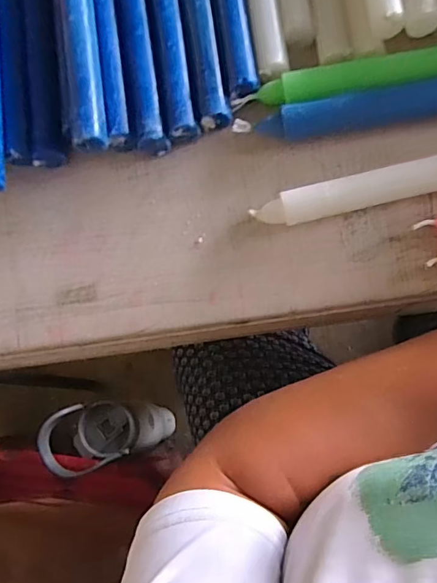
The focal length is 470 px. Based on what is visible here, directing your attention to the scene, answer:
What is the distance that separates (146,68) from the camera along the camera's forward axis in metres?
0.367

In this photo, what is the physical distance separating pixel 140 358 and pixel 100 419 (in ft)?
1.111

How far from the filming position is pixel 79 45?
0.360 metres

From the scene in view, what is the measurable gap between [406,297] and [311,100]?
149 millimetres

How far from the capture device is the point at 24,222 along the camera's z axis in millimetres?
382

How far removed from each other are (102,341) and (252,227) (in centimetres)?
13.5

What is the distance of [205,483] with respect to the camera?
256mm

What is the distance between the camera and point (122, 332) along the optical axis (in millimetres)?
348

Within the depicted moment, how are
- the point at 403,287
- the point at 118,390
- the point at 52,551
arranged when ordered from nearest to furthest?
1. the point at 403,287
2. the point at 52,551
3. the point at 118,390

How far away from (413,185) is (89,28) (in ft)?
0.818

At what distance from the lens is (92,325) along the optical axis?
13.85 inches

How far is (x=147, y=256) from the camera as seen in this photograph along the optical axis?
13.90 inches

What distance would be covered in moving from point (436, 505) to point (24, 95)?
0.381 m

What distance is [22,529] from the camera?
2.303ft

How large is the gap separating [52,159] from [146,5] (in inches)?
5.13

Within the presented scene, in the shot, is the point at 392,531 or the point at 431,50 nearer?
the point at 392,531

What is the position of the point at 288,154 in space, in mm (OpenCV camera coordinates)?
(51, -94, 346)

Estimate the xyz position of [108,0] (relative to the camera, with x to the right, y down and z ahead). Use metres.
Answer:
(-0.076, -0.207, 0.387)

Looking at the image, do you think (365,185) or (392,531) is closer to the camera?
(392,531)

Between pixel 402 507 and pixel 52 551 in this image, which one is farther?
pixel 52 551

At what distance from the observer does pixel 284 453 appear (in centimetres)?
26.2

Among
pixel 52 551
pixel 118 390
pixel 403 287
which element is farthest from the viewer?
pixel 118 390

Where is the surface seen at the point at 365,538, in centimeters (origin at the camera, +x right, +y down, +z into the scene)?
(6.3, 10.6, 18.7)
